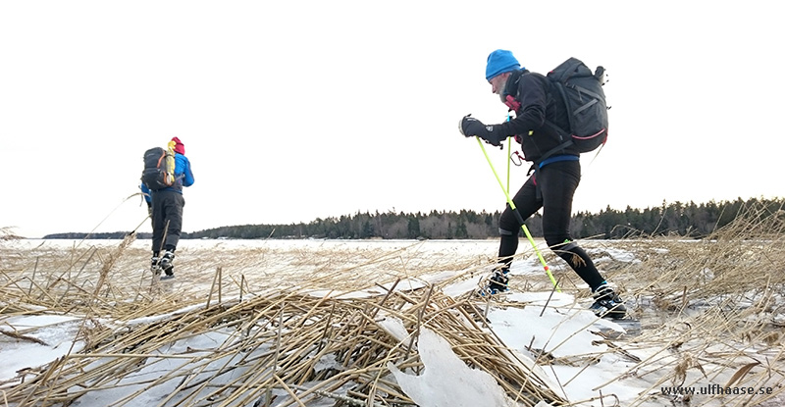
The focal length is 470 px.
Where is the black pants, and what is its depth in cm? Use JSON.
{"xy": [552, 218], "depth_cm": 281.1}
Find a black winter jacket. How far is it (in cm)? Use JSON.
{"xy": [537, 116], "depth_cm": 277.9}
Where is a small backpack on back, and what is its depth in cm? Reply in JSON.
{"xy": [581, 104], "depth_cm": 287.2}
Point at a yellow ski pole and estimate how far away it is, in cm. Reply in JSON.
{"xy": [518, 216], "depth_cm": 301.4}
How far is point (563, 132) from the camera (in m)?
2.841
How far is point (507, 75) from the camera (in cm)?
309.5
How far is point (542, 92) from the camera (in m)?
2.834
